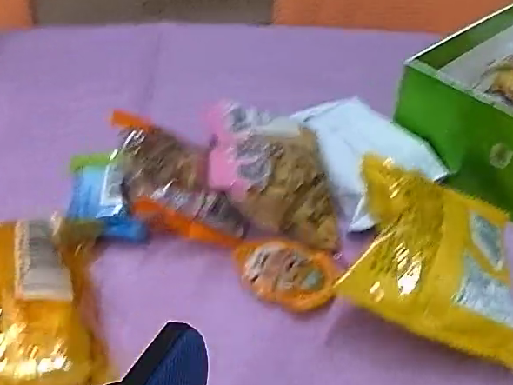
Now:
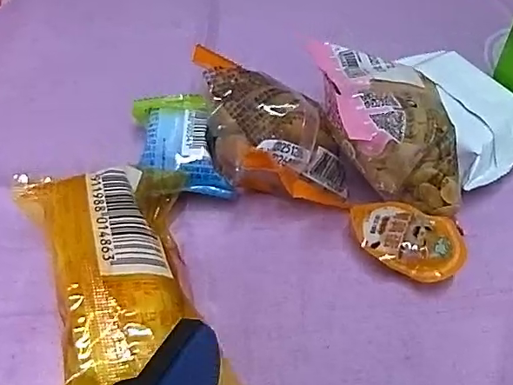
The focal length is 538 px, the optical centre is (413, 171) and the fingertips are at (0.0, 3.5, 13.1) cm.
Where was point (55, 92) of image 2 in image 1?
[13, 151]
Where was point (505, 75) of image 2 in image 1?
[404, 118]
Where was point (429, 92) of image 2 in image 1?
[304, 141]
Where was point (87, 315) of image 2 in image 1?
[4, 329]
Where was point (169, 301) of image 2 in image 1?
[66, 319]
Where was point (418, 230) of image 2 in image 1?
[291, 265]
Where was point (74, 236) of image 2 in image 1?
[1, 270]
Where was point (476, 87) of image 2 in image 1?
[371, 131]
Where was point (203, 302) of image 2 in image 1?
[112, 326]
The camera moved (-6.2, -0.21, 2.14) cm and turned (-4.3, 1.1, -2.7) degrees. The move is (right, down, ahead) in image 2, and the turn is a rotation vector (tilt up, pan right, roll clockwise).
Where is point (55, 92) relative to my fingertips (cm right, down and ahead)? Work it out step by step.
Match in image 1: (13, 151)
Lens distortion: too large to triangulate
Depth by eye ≈ 23.8 cm
Right of the camera ≈ -19.1 cm
Down from the camera ≈ -4.2 cm
Offset = (right, down, depth) - fingertips = (-19.1, -4.2, 23.8) - (0.0, 3.5, 13.1) = (-19.1, -7.7, 10.7) cm
Is that point where the fingertips would close? no
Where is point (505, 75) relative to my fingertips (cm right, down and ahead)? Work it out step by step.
Match in image 1: (404, 118)
Lens distortion: small
Corrected for the turn = (404, 118) rotated by (4.3, -1.1, 2.7) degrees = (397, 76)
Parallax in x = 397 - 505 = -108 px
Pixels from centre = 397 - 413 = -16 px
Depth = (focal length · move right - pixels from centre · move ahead) / parallax = (538 · (-6.2) - (-16) · 2.14) / (-108) = (-3335.6 - (-34.24)) / (-108) = -3301.36 / (-108) = 30.6 cm
Right of the camera ≈ 5.3 cm
Down from the camera ≈ -5.6 cm
Offset = (right, down, depth) - fingertips = (5.3, -5.6, 30.6) - (0.0, 3.5, 13.1) = (5.3, -9.1, 17.5) cm
Is that point where the fingertips would close? no
